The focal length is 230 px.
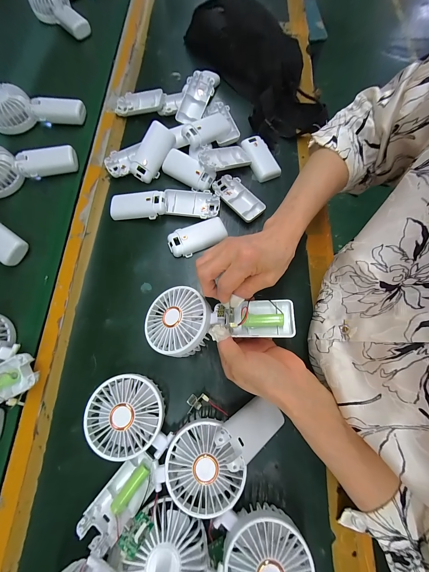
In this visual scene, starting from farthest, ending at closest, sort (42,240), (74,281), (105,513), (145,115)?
(145,115) → (42,240) → (74,281) → (105,513)

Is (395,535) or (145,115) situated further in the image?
(145,115)

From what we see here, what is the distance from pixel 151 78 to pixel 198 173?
32.6 centimetres

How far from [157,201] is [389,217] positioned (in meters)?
0.316

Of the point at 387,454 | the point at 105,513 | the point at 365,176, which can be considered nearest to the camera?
the point at 387,454

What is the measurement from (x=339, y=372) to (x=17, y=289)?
0.471 meters

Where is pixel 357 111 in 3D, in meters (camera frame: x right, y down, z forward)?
(0.173, -0.211, 0.282)

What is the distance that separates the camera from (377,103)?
261 millimetres

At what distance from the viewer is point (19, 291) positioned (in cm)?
36.3

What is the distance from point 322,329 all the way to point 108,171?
1.422 ft

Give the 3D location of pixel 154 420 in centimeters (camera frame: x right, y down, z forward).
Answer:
(-6.9, 15.3, 25.4)

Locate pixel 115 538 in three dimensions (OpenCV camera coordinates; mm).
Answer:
(-108, 273, 237)

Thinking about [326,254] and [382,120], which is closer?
[382,120]

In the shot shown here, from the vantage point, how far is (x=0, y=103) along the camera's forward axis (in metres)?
0.434

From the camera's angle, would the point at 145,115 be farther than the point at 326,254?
Yes

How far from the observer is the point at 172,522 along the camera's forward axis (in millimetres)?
229

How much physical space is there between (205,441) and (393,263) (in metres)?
0.283

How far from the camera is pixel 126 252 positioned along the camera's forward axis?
0.358 metres

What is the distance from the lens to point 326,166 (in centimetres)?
27.8

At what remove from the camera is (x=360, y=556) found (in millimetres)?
250

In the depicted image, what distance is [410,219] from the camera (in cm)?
21.3

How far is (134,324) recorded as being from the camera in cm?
33.0

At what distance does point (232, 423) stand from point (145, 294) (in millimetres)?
210
